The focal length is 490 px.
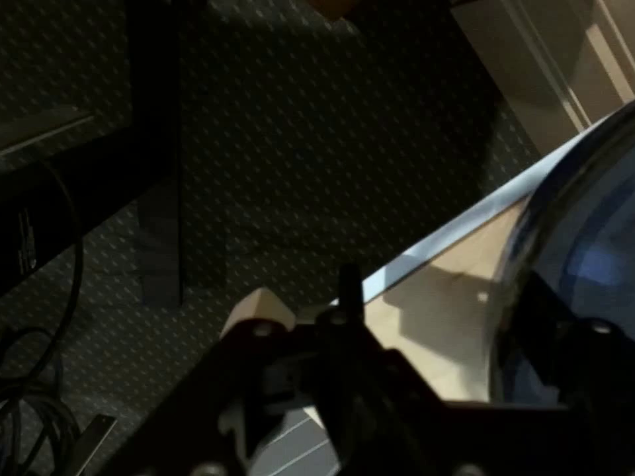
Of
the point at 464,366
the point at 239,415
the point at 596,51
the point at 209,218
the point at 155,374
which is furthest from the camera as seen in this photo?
the point at 155,374

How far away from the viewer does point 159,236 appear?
3.096 feet

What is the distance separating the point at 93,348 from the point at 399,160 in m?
0.750

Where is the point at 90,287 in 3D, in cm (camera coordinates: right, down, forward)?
(-45.2, 9.9, 101.4)

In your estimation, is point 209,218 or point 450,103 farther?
point 209,218

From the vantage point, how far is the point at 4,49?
860mm

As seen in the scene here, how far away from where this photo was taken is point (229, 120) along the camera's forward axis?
89.0 centimetres

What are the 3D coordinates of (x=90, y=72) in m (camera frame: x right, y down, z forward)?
(-0.385, -0.283, 0.866)

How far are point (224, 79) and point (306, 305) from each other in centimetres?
46.9

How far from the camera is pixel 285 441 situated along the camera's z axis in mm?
869

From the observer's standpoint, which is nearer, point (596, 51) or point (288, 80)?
point (596, 51)

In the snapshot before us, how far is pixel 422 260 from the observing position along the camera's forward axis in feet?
0.646

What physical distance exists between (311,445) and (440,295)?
69.9cm

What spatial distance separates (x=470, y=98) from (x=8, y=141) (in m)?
0.729

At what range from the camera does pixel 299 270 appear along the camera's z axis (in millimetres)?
990

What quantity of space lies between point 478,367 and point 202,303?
870 mm

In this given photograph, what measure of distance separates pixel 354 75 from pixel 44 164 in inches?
20.41

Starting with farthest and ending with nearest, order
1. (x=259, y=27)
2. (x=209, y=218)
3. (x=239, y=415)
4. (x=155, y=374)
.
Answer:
(x=155, y=374), (x=209, y=218), (x=259, y=27), (x=239, y=415)

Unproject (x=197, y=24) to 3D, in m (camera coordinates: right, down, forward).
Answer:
(-0.200, -0.359, 0.839)

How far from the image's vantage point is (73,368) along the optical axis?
1.093m

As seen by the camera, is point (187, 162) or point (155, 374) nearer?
point (187, 162)

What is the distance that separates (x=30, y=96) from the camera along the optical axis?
0.886m

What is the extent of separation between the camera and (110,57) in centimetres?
85.5
